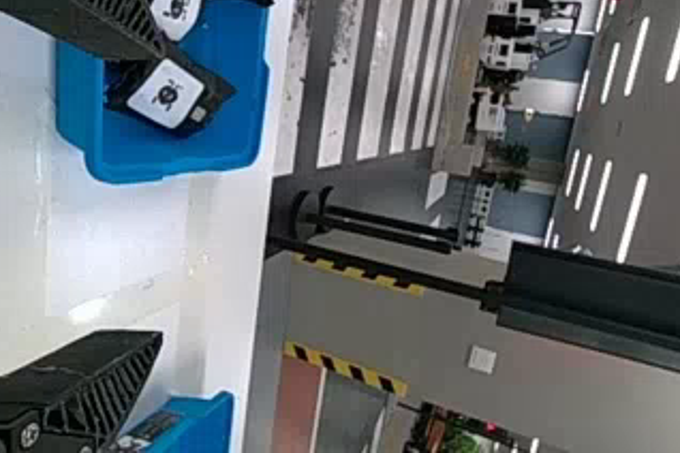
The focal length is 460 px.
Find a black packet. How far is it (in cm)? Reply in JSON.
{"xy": [165, 90], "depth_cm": 43.9}
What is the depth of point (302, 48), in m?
2.365
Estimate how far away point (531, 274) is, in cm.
168.1
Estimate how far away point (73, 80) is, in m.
0.354
